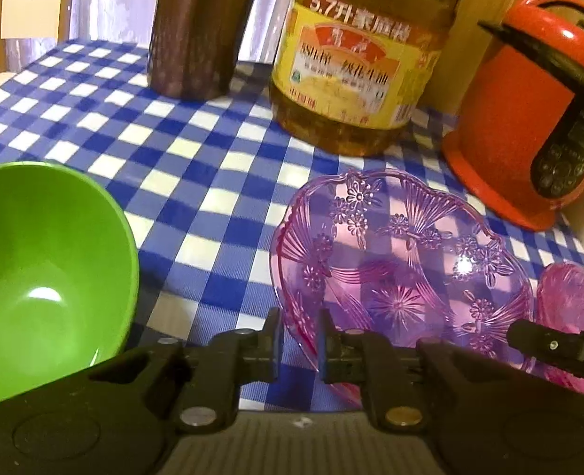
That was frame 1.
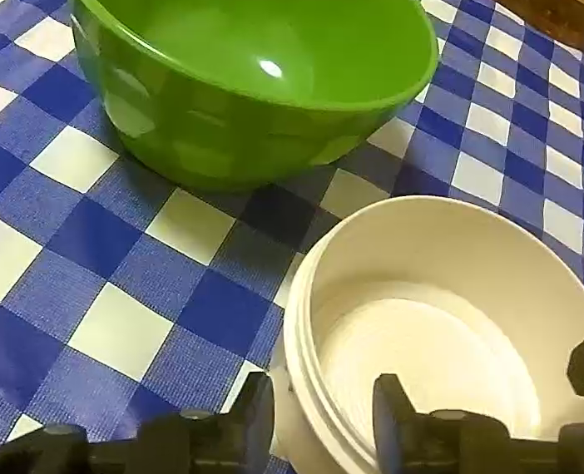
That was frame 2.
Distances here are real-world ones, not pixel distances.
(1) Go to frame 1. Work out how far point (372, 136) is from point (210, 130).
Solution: 17.0 cm
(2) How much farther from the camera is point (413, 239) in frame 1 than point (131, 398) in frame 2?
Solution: 4.8 cm
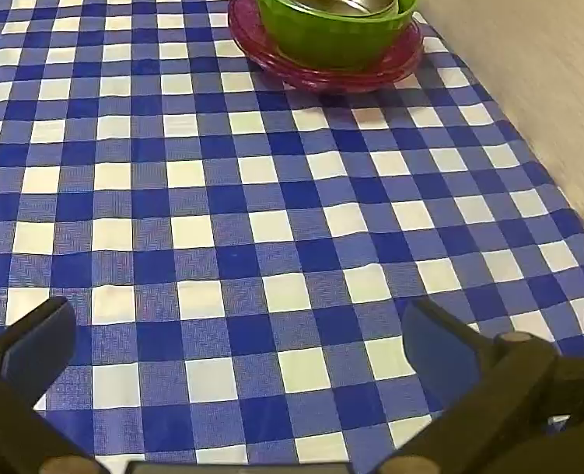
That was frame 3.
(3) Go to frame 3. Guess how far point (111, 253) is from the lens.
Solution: 37.3 cm
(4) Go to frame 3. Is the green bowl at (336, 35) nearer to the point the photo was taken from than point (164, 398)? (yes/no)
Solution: No
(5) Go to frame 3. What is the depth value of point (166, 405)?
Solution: 31.5 cm
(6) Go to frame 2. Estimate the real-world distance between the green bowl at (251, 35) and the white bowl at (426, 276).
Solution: 14.9 cm
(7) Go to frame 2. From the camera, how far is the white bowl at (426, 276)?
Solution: 22.1 cm
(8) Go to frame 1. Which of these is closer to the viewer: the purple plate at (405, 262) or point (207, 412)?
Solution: Point (207, 412)
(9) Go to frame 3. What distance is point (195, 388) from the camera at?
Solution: 32.4 cm
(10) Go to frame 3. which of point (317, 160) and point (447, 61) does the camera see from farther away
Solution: Point (447, 61)
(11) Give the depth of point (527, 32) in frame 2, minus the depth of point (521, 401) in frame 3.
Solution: 36.6 cm
